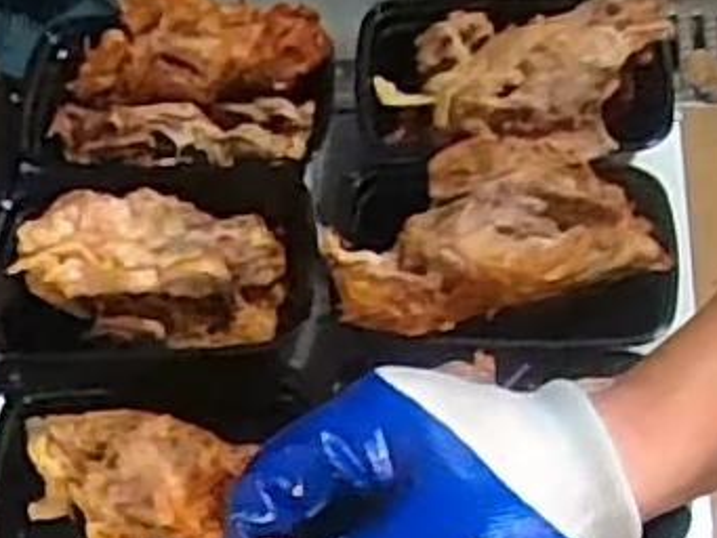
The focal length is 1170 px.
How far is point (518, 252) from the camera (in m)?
0.681
